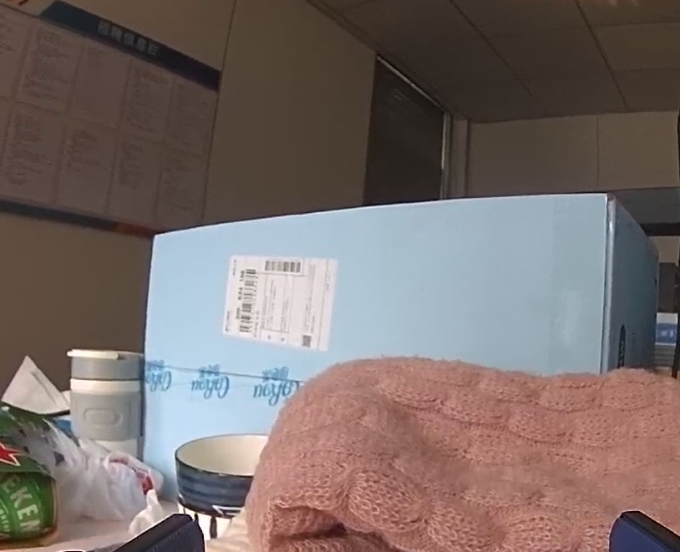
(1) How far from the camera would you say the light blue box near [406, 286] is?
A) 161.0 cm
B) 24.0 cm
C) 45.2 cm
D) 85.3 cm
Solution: C)
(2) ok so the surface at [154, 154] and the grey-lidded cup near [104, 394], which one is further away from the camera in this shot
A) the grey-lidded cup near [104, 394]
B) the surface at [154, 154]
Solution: B)
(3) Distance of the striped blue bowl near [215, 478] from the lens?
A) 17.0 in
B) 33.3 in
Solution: A)
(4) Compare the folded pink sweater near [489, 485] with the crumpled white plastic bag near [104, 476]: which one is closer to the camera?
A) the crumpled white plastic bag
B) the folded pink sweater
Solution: B)
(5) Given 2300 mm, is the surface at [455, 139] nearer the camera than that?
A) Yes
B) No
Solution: B)
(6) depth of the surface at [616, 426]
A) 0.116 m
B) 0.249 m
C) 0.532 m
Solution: B)
